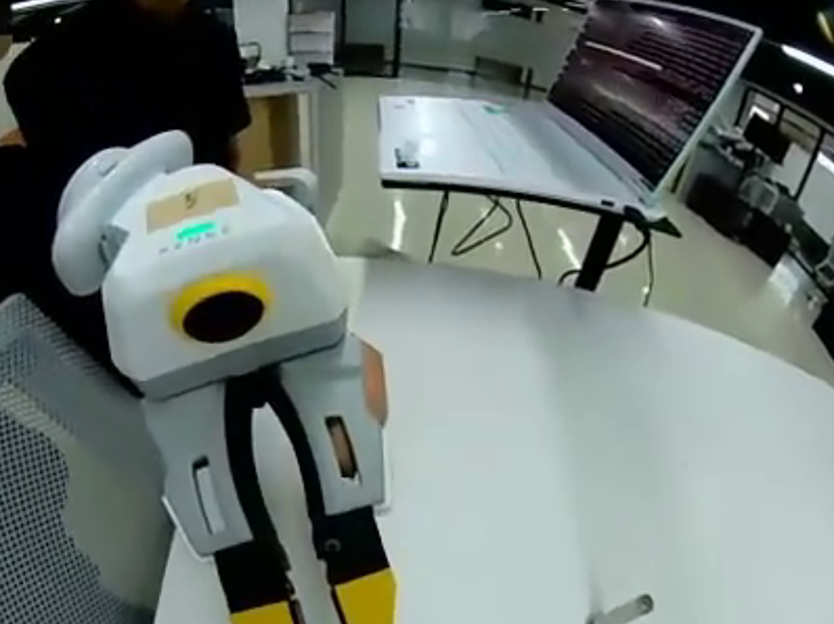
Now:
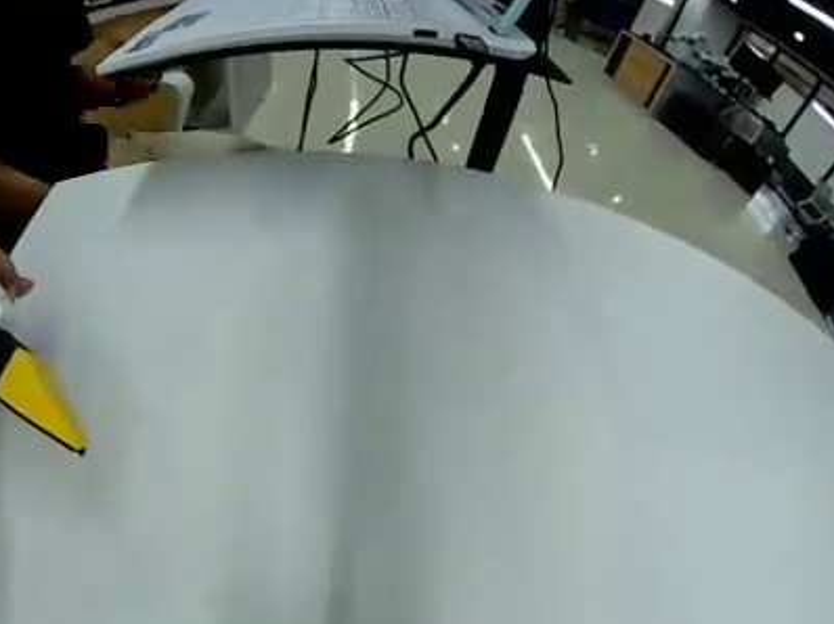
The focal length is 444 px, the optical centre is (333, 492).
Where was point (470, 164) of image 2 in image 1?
[580, 283]
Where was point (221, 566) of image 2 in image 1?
[518, 564]
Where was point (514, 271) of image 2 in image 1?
[643, 374]
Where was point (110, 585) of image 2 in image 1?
[434, 581]
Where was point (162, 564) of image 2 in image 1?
[476, 564]
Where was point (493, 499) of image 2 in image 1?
[660, 522]
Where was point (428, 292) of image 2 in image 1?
[600, 388]
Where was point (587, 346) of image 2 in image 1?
[692, 425]
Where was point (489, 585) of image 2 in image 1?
[666, 574]
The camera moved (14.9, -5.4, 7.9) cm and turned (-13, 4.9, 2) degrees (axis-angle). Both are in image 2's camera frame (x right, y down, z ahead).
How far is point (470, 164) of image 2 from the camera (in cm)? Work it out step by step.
In image 1: (580, 283)
Lens distortion: too large to triangulate
Estimated depth ≈ 39.9 cm
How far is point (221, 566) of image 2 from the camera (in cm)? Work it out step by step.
In image 1: (518, 564)
Lens distortion: too large to triangulate
Estimated depth ≈ 20.1 cm
